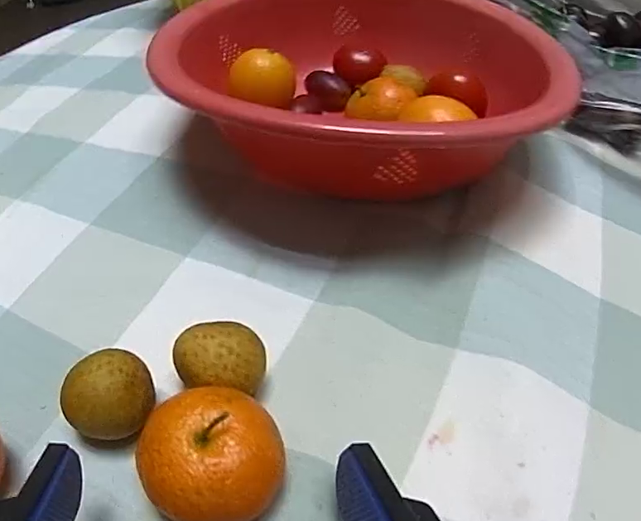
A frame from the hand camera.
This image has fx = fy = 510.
Input: The point at (610,420) and the green-and-white checked cloth located at (575,328): which is further from the camera?
Output: the green-and-white checked cloth located at (575,328)
Input: the depth at the point at (130,133)?
Output: around 25.7 cm
Input: Taking the point at (526,323) as the closer one, how much farther is the point at (167,234)?
Output: around 2.8 cm
Input: Estimate depth: the point at (322,282).
Output: around 18.3 cm
